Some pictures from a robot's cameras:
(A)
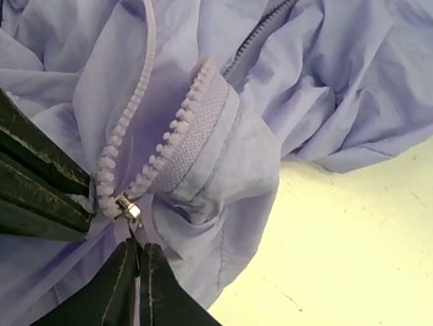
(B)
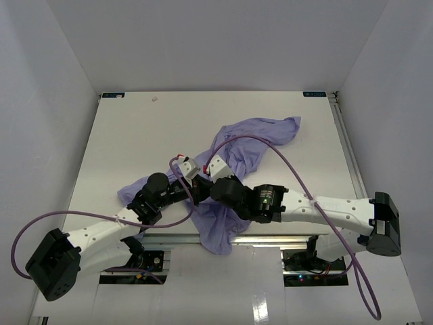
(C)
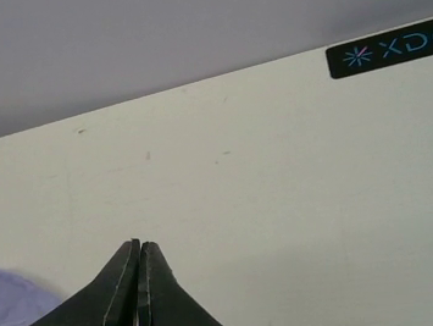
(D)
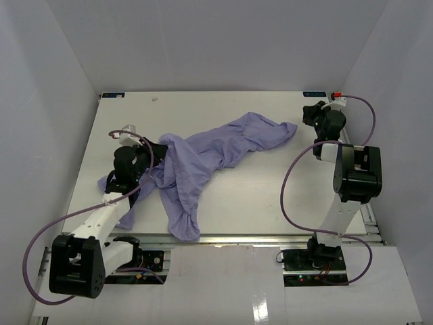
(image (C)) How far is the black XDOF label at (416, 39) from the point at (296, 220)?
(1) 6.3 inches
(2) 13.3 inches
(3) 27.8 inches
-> (1)
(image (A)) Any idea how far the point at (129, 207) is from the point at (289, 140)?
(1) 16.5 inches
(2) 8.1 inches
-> (2)
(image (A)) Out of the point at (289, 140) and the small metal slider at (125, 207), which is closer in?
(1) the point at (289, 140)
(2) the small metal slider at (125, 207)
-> (2)
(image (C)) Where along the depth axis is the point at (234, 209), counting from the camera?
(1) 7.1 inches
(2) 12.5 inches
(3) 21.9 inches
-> (2)
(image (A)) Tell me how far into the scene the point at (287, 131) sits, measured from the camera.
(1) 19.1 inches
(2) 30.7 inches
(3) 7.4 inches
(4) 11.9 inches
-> (4)
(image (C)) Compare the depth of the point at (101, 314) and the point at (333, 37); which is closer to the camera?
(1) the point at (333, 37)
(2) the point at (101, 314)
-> (2)
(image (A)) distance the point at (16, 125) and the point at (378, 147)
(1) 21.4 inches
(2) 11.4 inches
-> (2)
